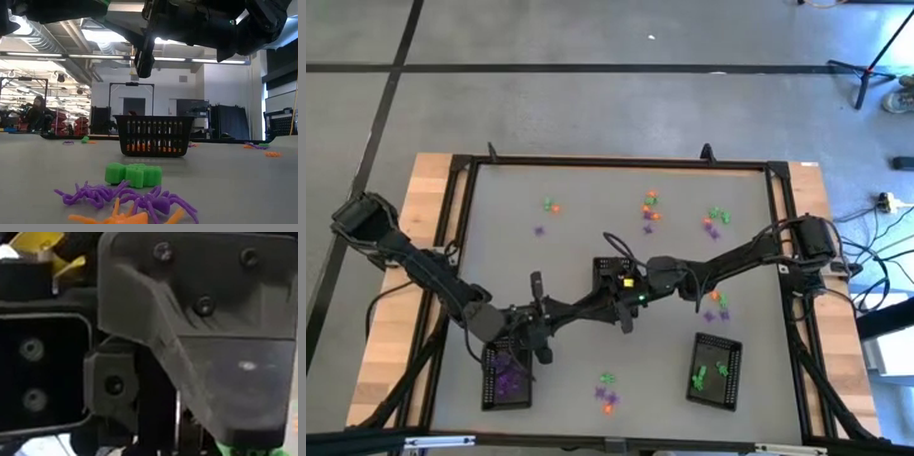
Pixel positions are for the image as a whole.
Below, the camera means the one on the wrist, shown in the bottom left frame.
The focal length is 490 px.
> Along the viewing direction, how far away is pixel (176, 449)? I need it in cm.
Approximately 16.6 cm.
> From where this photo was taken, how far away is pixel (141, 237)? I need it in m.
0.140 m or so.
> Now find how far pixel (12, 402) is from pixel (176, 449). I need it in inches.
Somewhere around 2.3 in.
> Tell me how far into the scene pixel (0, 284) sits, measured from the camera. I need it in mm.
Roughly 171 mm.
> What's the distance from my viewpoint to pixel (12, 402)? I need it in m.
I'd say 0.173 m.
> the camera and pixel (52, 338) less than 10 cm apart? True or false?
False.
